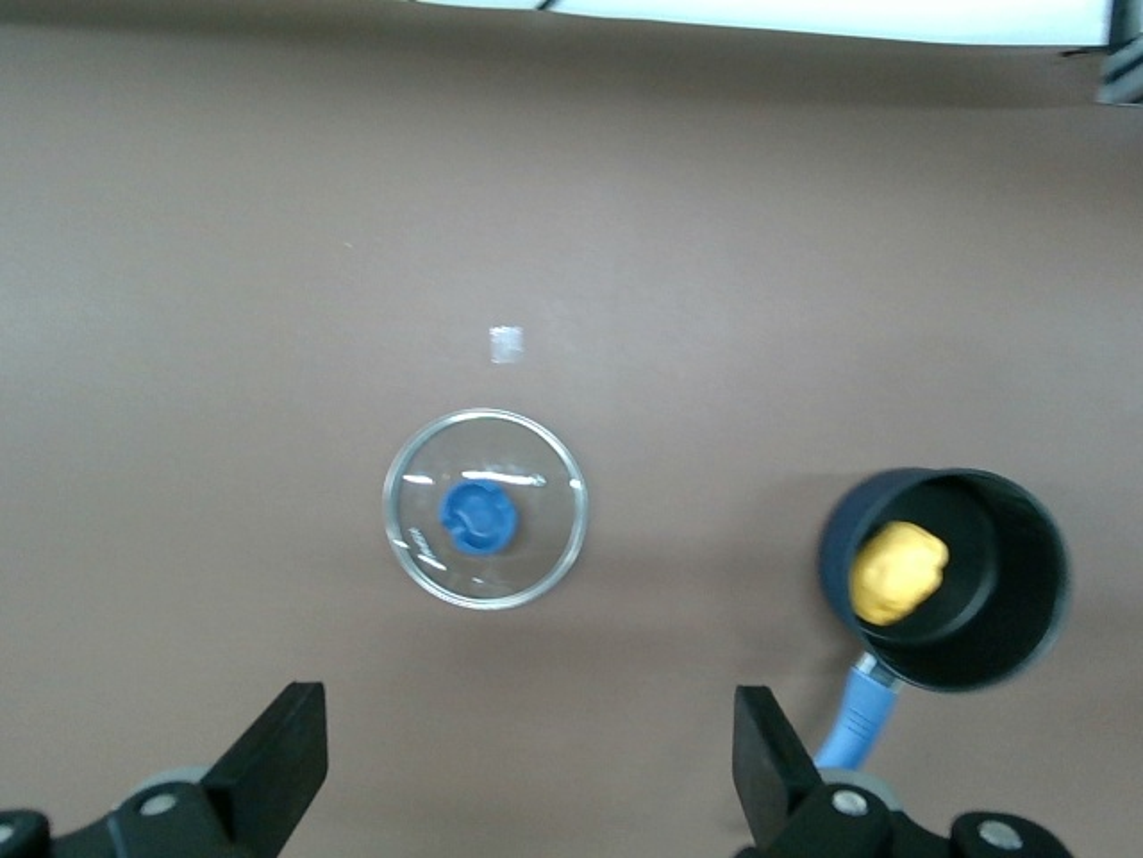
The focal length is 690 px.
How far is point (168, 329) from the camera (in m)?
0.595
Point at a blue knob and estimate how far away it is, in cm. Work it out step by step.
Location: (477, 510)
Endpoints: (459, 484), (499, 550)
Apparent span = sqrt((499 - 459)^2 + (550 - 484)^2) = 77 px
True span ≈ 6.0 cm
Depth = focal length * true span / apparent span = 690 * 6.0 / 77 = 53.8 cm
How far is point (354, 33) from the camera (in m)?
0.584
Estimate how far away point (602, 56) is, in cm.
58.3
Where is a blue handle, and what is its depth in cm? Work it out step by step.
Location: (867, 701)
Endpoints: (840, 710), (883, 727)
Apparent span = sqrt((883 - 840)^2 + (727 - 710)^2) = 46 px
True span ≈ 3.4 cm
Depth = focal length * true span / apparent span = 690 * 3.4 / 46 = 51.0 cm
